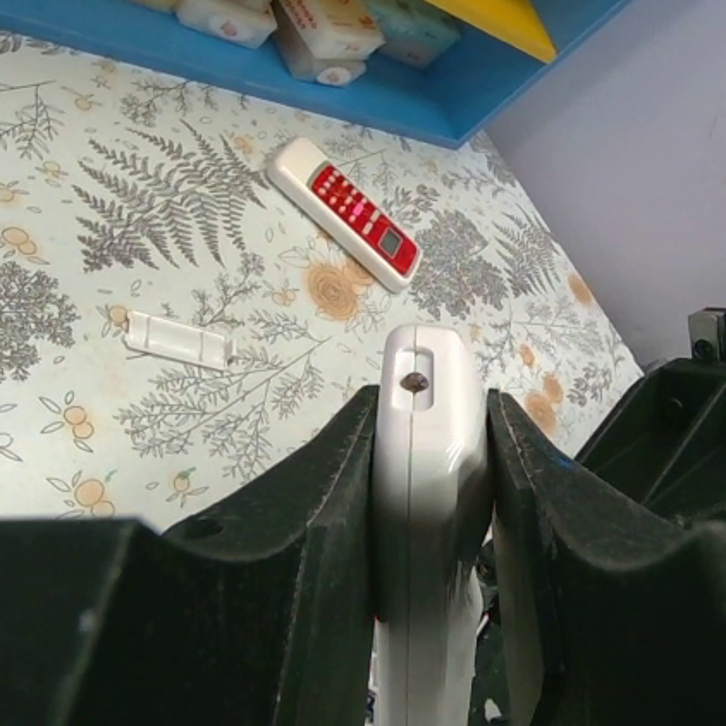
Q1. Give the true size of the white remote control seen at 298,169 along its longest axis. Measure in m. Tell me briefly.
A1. Looks like 0.131 meters.

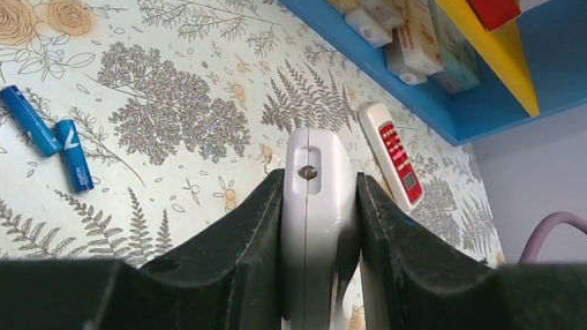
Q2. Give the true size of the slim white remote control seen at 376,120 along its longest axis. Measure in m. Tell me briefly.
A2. Looks like 0.129 meters.

